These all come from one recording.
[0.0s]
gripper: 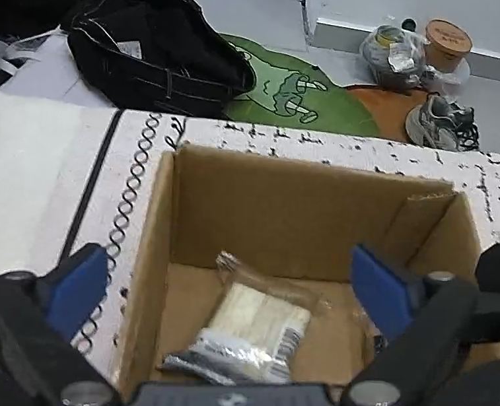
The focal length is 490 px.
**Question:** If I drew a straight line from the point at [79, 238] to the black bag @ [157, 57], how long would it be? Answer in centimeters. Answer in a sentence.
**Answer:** The straight-line distance between the point at [79, 238] and the black bag @ [157, 57] is 66.5 centimeters.

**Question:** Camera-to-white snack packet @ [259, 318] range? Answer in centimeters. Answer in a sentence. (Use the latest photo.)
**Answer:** By my estimate, the white snack packet @ [259, 318] is 25.2 centimeters from the camera.

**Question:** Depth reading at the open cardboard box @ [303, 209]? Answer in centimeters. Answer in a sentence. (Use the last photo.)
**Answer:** The open cardboard box @ [303, 209] is at a depth of 25.7 centimeters.

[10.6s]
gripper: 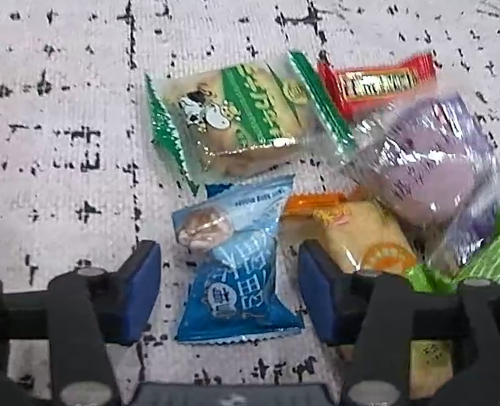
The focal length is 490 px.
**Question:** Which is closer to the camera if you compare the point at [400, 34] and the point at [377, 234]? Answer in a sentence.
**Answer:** From the camera's viewpoint, the closer of the point at [400, 34] and the point at [377, 234] is the point at [377, 234].

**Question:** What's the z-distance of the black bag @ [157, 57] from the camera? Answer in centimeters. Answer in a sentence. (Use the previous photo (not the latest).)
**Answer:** The distance from the camera to the black bag @ [157, 57] is 89.6 centimeters.

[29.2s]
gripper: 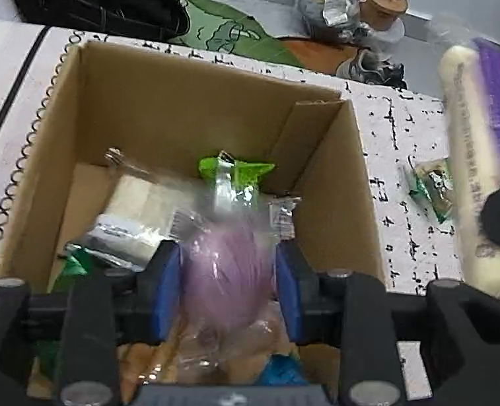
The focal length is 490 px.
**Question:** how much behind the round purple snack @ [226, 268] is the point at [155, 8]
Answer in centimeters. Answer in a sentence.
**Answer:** Depth-wise, the point at [155, 8] exceeds the round purple snack @ [226, 268] by 83.0 centimeters.

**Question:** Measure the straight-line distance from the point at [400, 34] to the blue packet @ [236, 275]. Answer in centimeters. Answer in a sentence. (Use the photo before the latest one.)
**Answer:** The distance from the point at [400, 34] to the blue packet @ [236, 275] is 19.6 centimeters.

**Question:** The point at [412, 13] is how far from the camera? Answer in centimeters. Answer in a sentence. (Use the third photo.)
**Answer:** The camera's distance to the point at [412, 13] comes out to 138.3 centimeters.

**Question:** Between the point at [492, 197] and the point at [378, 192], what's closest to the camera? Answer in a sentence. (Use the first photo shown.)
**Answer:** Out of the point at [492, 197] and the point at [378, 192], closest to the camera is the point at [378, 192].

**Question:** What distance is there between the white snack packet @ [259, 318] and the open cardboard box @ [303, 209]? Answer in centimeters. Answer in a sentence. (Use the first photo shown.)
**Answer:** The Euclidean distance from the white snack packet @ [259, 318] to the open cardboard box @ [303, 209] measures 6.1 centimeters.

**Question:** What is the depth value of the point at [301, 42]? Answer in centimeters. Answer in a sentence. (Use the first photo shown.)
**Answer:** The point at [301, 42] is at a depth of 134.0 centimeters.

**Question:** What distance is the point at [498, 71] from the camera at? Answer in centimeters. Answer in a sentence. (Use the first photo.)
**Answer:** Relative to the camera, the point at [498, 71] sits at a depth of 135.8 centimeters.

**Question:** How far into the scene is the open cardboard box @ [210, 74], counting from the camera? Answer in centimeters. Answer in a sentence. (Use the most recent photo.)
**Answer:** Along the camera's viewing axis, the open cardboard box @ [210, 74] is 25.4 centimeters out.

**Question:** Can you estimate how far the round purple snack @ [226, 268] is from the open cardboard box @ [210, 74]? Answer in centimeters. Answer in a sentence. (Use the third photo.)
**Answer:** The estimated distance from the round purple snack @ [226, 268] to the open cardboard box @ [210, 74] is 14.6 centimeters.

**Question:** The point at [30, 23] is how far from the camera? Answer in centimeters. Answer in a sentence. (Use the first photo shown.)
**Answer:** Along the camera's viewing axis, the point at [30, 23] is 108.8 centimeters out.

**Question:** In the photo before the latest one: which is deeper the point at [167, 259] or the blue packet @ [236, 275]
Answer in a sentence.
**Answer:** Given the point at [167, 259] and the blue packet @ [236, 275], the farther one from the lens is the point at [167, 259].

